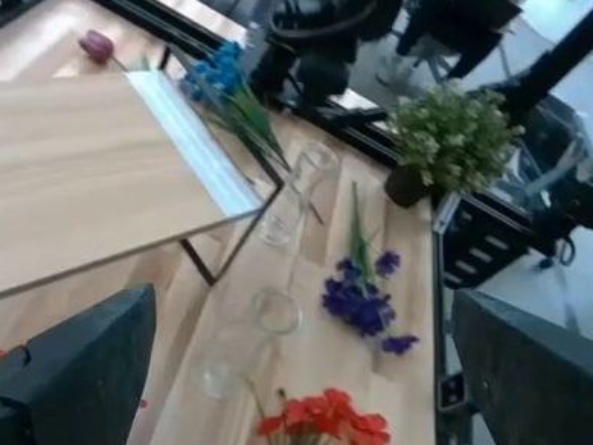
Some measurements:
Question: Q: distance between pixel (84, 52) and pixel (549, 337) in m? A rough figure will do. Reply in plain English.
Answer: The vector from pixel (84, 52) to pixel (549, 337) has a length of 0.76 metres.

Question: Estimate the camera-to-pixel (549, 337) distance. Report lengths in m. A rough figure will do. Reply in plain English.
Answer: Measured from the camera, pixel (549, 337) is 0.09 metres away.

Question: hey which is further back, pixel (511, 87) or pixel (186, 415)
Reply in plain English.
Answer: Comparing pixel (511, 87) with pixel (186, 415), the object at greater depth is pixel (511, 87).

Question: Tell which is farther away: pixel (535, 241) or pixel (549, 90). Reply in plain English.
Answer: Between pixel (535, 241) and pixel (549, 90), the one lying at greater depth is pixel (535, 241).

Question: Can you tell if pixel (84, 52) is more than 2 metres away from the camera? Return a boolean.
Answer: false

